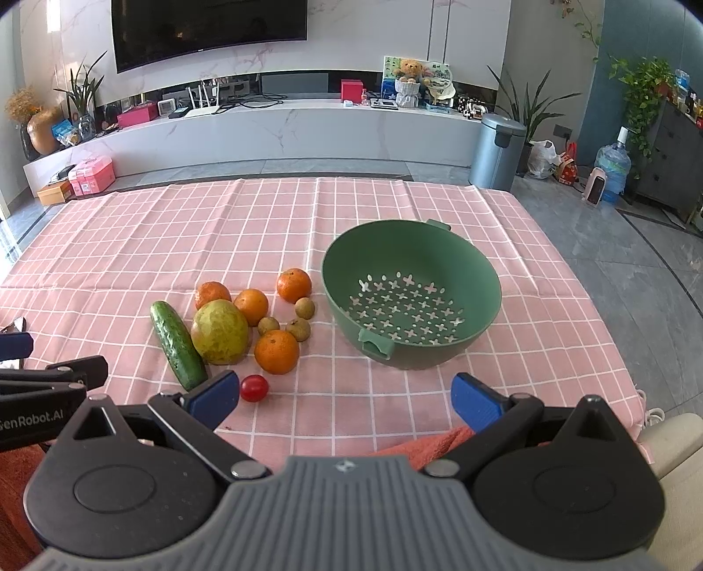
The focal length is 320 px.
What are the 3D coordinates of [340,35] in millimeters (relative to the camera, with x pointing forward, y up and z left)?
(1436, 1474, 28)

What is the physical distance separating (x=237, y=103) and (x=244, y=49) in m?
0.352

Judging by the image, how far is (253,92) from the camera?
1696 mm

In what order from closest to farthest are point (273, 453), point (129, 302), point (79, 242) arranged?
point (273, 453) < point (129, 302) < point (79, 242)

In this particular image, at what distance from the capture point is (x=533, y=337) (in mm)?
383

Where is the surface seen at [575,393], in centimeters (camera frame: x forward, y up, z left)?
(32.1, -12.1, -28.4)

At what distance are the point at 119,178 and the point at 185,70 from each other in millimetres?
809

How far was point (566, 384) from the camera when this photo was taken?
33.1 centimetres

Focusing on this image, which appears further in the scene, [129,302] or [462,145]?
[462,145]

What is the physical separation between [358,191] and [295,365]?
0.412m

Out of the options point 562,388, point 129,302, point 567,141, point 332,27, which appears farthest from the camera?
point 567,141

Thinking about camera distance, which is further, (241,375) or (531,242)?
(531,242)

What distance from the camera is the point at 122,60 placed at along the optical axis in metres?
1.273

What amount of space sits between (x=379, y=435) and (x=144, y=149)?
2.076 meters

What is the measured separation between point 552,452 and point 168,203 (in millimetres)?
719

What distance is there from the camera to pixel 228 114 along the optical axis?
1.521 meters

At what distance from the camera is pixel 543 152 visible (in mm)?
1696

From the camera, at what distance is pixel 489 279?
351 mm

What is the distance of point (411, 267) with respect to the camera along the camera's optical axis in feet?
1.436

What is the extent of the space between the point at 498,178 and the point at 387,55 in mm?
961

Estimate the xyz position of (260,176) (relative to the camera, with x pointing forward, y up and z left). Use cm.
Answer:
(158.4, 61.2, 44.0)

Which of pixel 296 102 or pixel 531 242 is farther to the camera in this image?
pixel 296 102

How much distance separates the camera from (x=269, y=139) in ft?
5.410
